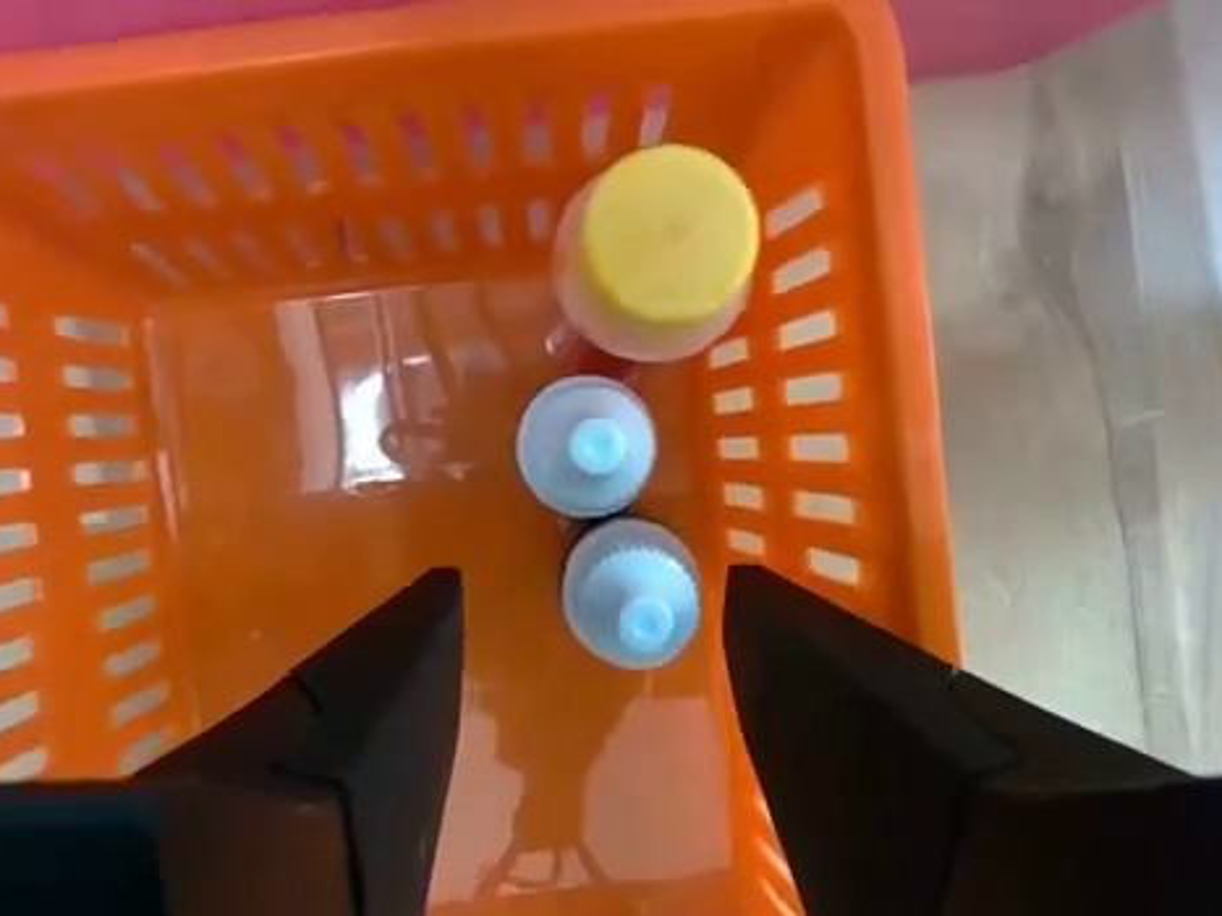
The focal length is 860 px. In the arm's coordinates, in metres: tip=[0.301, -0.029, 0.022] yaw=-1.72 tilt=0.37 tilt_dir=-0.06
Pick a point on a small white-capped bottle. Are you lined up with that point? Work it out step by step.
Small white-capped bottle: at (634, 590)
Going straight down, the gripper lands at: (613, 610)
Gap right in the picture ≈ 0.002 m
Gap up in the picture ≈ 0.004 m
Picture right, in the arm's axes = (cos(yaw), sin(yaw)) = (cos(-1.72), sin(-1.72)) = (-0.149, -0.989)
Picture up, in the arm's axes = (-sin(yaw), cos(yaw)) = (0.989, -0.149)
Move = gap right × picture right + gap up × picture up = 0.002 × (-0.149, -0.989) + 0.004 × (0.989, -0.149) = (0.004, -0.003) m
Goal = tip + move = (0.301, -0.029) + (0.004, -0.003) = (0.305, -0.032) m
Distance to move = √(0.004² + (-0.003)²) = 0.005 m
Lined up (within 0.02 m)? 0.005 < 0.02, so yes
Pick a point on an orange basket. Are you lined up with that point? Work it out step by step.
Orange basket: at (17, 393)
Going straight down, the gripper lands at: (613, 610)
Gap right in the picture ≈ -0.076 m
Gap up in the picture ≈ 0.028 m
Picture right, in the arm's axes = (cos(yaw), sin(yaw)) = (cos(-1.72), sin(-1.72)) = (-0.149, -0.989)
Picture up, in the arm's axes = (-sin(yaw), cos(yaw)) = (0.989, -0.149)
Move = gap right × picture right + gap up × picture up = -0.076 × (-0.149, -0.989) + 0.028 × (0.989, -0.149) = (0.039, 0.071) m
Goal = tip + move = (0.301, -0.029) + (0.039, 0.071) = (0.340, 0.042) m
Distance to move = √(0.039² + 0.071²) = 0.081 m
Lined up (within 0.02 m)? 0.081 ≥ 0.02, so no
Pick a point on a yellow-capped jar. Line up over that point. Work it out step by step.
Yellow-capped jar: at (665, 249)
Going straight down, the gripper lands at: (613, 610)
Gap right in the picture ≈ 0.003 m
Gap up in the picture ≈ 0.037 m
Picture right, in the arm's axes = (cos(yaw), sin(yaw)) = (cos(-1.72), sin(-1.72)) = (-0.149, -0.989)
Picture up, in the arm's axes = (-sin(yaw), cos(yaw)) = (0.989, -0.149)
Move = gap right × picture right + gap up × picture up = 0.003 × (-0.149, -0.989) + 0.037 × (0.989, -0.149) = (0.036, -0.008) m
Goal = tip + move = (0.301, -0.029) + (0.036, -0.008) = (0.337, -0.037) m
Distance to move = √(0.036² + (-0.008)²) = 0.037 m
Lined up already (within 0.02 m)? 0.037 ≥ 0.02, so no
